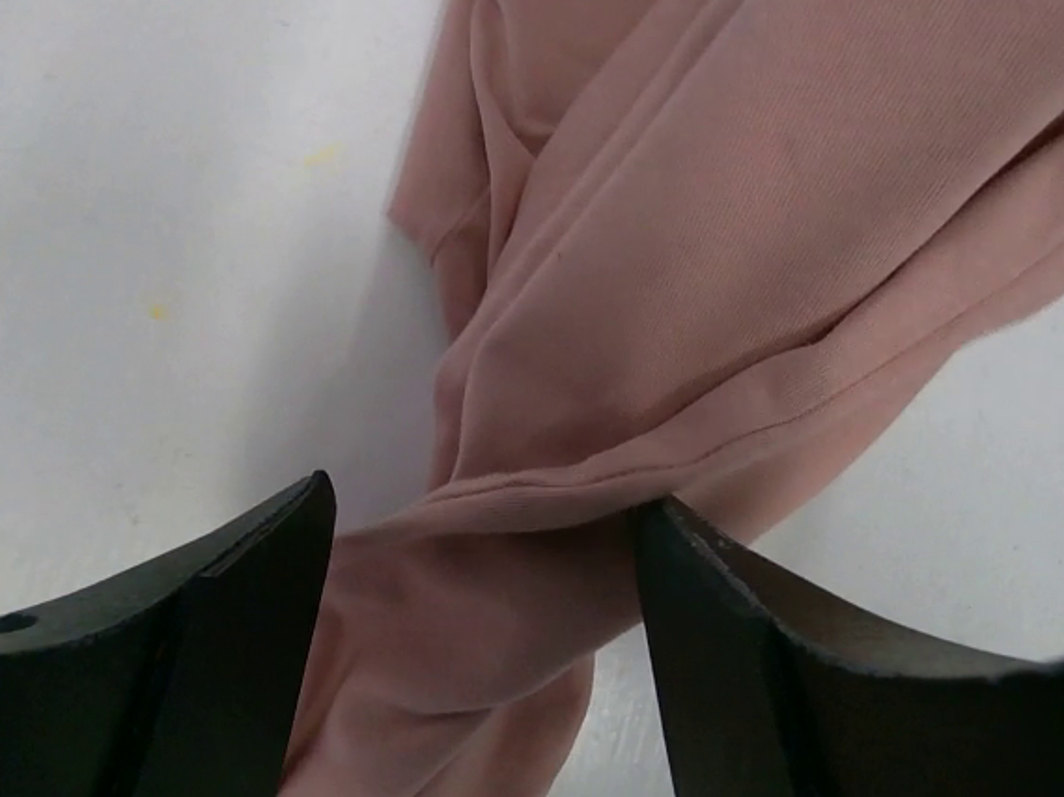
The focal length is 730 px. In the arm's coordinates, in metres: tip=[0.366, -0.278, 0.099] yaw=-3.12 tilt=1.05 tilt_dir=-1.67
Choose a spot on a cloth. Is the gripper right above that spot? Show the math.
Cloth: pixel (719, 198)
Spot straight below the gripper: (481, 500)
Error right in the image ~ 0.035 m
Error up in the image ~ 0.052 m
Image right, in the arm's axes = (cos(yaw), sin(yaw)) = (cos(-3.12), sin(-3.12)) = (-1.000, -0.022)
Image up, in the arm's axes = (-sin(yaw), cos(yaw)) = (0.022, -1.000)
Move = error right * image right + error up * image up = 0.035 * (-1.000, -0.022) + 0.052 * (0.022, -1.000) = (-0.034, -0.053) m
Goal = tip + move = (0.366, -0.278) + (-0.034, -0.053) = (0.332, -0.331) m
Length of the move = sqrt((-0.034)**2 + (-0.053)**2) = 0.063 m
Lined up (within 0.02 m)? 0.063 >= 0.02, so no
